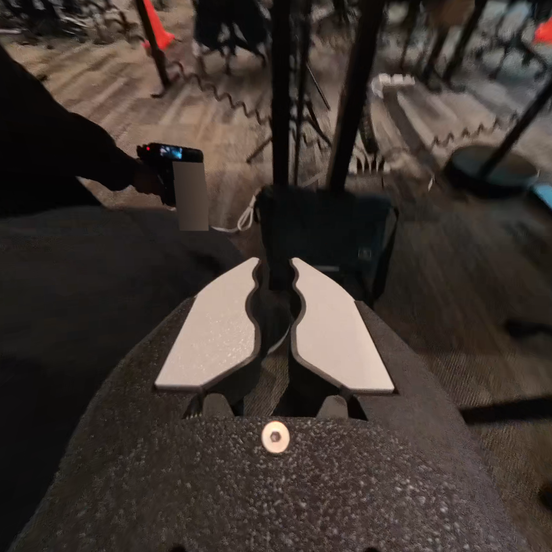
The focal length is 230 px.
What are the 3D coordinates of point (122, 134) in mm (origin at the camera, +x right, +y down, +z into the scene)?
(-1033, -954, 1563)

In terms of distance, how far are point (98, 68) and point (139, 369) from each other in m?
3.634

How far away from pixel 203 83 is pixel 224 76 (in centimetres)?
23.5

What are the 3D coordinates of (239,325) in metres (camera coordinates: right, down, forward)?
(-0.013, 0.018, 0.083)

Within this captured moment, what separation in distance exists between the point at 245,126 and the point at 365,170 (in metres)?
0.979

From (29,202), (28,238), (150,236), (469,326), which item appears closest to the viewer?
(28,238)

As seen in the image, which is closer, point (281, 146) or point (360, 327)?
point (360, 327)

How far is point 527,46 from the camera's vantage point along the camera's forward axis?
2132mm

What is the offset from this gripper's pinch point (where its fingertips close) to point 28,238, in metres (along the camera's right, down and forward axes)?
(-0.164, -0.016, 0.010)

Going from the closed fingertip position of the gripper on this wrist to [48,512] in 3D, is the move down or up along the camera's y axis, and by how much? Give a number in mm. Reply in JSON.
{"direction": "down", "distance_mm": 52}

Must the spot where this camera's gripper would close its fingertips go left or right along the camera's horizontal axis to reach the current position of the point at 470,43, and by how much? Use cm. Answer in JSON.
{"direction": "right", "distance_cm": 198.1}

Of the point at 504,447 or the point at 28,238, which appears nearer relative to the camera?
the point at 28,238

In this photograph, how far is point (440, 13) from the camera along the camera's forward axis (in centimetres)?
70.0

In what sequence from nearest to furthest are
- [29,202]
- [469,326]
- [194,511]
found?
1. [194,511]
2. [29,202]
3. [469,326]

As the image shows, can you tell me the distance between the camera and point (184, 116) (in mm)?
1704

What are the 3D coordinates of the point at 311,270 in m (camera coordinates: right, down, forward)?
(0.018, -0.003, 0.115)

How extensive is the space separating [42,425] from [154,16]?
13.701 feet

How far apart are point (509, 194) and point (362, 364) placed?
1500mm

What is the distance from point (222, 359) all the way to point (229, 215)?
1074mm

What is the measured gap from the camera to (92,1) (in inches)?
136.27

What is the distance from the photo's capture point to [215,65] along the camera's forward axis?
7.728ft

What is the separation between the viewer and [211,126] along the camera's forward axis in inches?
62.80

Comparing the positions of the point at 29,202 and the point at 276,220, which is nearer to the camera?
the point at 29,202

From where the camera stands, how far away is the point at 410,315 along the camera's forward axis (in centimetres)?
77.3

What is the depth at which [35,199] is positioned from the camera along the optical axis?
373mm

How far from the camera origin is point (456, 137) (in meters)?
1.423

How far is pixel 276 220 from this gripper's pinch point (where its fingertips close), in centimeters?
62.8
